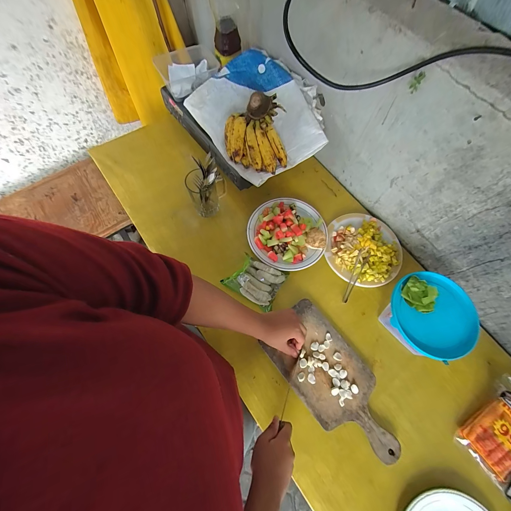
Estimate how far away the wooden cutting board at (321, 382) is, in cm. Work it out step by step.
Edge pixels: (293, 307), (396, 438)
Actual size ≈ 38.4 cm
Size in pixels = sqrt((396 - 293)^2 + (438 - 307)^2) = 167 px
Focal length ≈ 240 px
Depth = focal length * actual size / size in pixels = 240 * 38.4 / 167 = 55.2 cm
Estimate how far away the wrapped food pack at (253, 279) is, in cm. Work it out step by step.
Edge pixels: (220, 280), (271, 306)
Actual size ≈ 14.9 cm
Size in pixels = sqrt((271 - 220)^2 + (306 - 280)^2) = 57 px
Depth = focal length * actual size / size in pixels = 240 * 14.9 / 57 = 62.7 cm
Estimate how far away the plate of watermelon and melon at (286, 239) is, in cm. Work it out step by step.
Edge pixels: (246, 234), (326, 234)
Actual size ≈ 22.5 cm
Size in pixels = 326 - 246 = 80 px
Depth = focal length * actual size / size in pixels = 240 * 22.5 / 80 = 67.5 cm
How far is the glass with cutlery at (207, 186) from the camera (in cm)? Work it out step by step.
Edge pixels: (192, 156), (217, 211)
Actual size ≈ 16.4 cm
Size in pixels = sqrt((217 - 192)^2 + (211 - 156)^2) = 60 px
Depth = focal length * actual size / size in pixels = 240 * 16.4 / 60 = 65.6 cm
